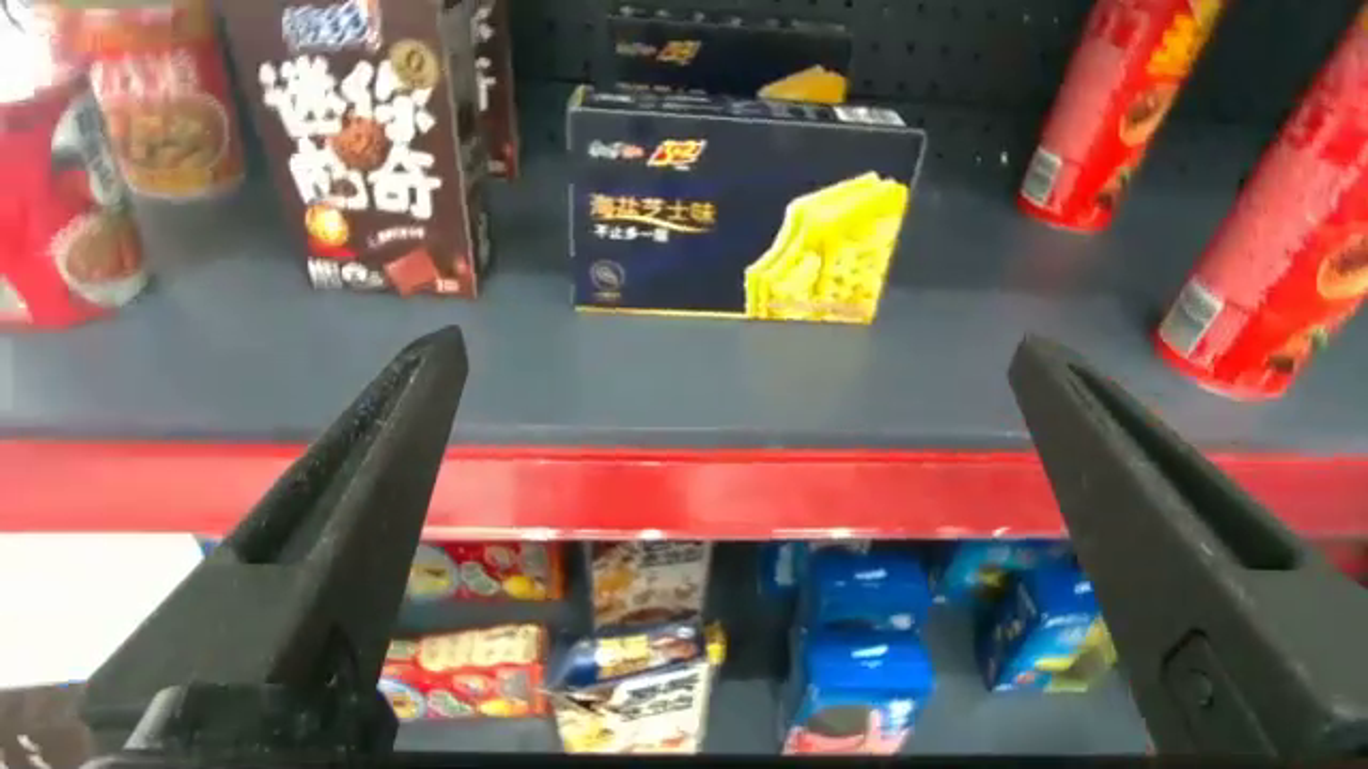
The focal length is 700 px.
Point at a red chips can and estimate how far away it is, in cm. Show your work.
Position in the image: (1146, 35)
Edge pixels: (1066, 77), (1160, 124)
Apparent span = √((1160 - 1066)² + (124 - 77)²) = 105 px
Actual span ≈ 6.7 cm
Distance = focal length · actual span / apparent span = 700 · 6.7 / 105 = 44.7 cm
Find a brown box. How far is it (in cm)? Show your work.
Position in the image: (353, 65)
Edge pixels: (265, 150), (483, 145)
Apparent span = √((483 - 265)² + (150 - 145)²) = 218 px
Actual span ≈ 10.2 cm
Distance = focal length · actual span / apparent span = 700 · 10.2 / 218 = 32.8 cm
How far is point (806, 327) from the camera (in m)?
0.377
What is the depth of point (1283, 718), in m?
0.066
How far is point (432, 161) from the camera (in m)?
0.330
